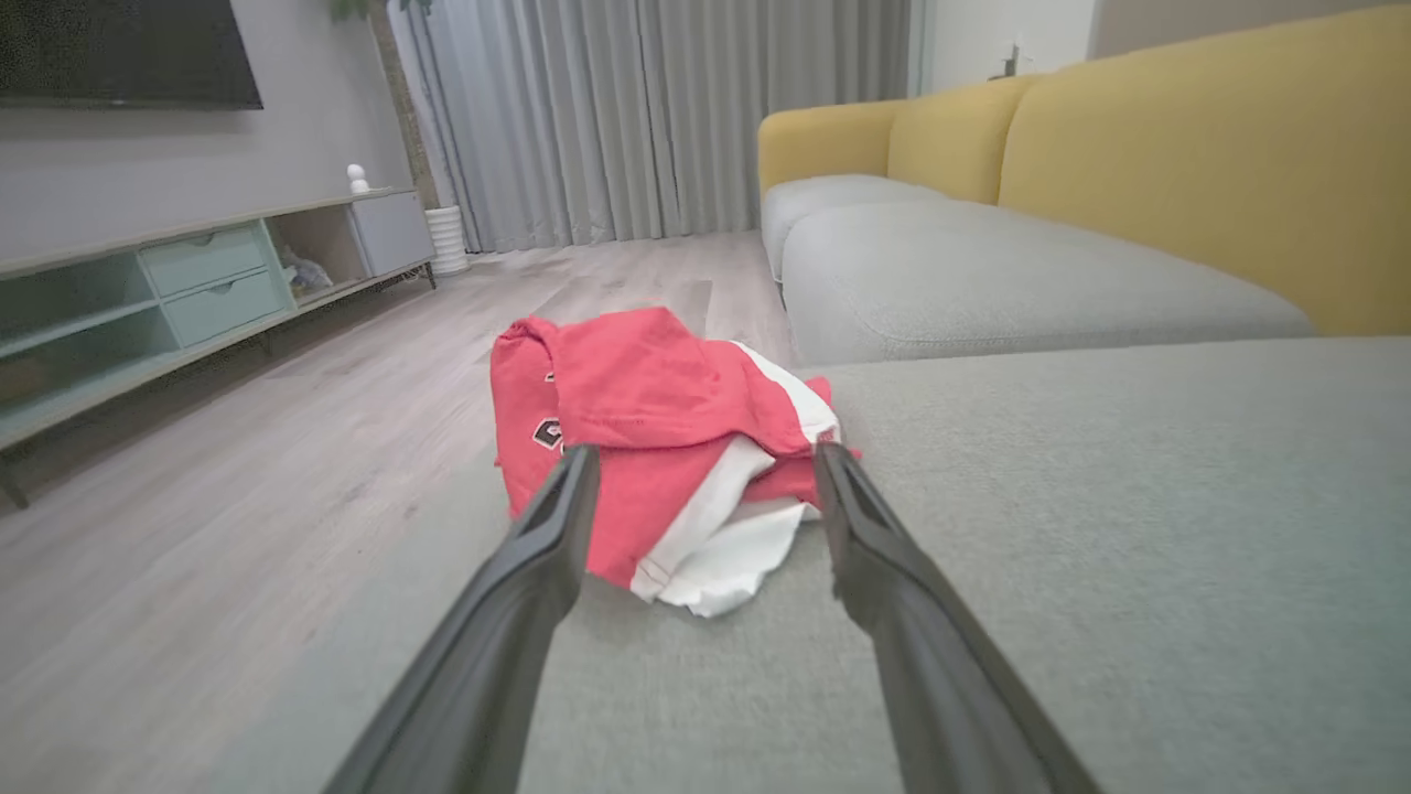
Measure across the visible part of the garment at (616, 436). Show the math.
Physical span ~ 18.5 cm
Edges: (490, 380), (801, 520)
Span in pixels = sqrt((801 - 490)**2 + (520 - 380)**2) = 341 px
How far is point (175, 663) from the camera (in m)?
0.745
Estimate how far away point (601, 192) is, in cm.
353.7
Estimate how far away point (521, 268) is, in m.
3.038
